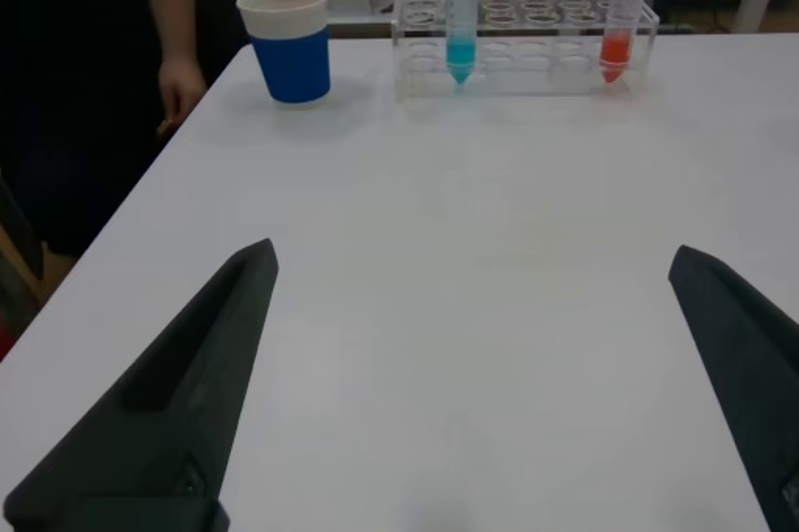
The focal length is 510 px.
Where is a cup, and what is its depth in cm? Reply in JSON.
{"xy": [287, 38], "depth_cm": 42.8}
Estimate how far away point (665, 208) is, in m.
0.363
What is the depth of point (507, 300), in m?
0.302
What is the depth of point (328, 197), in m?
0.378
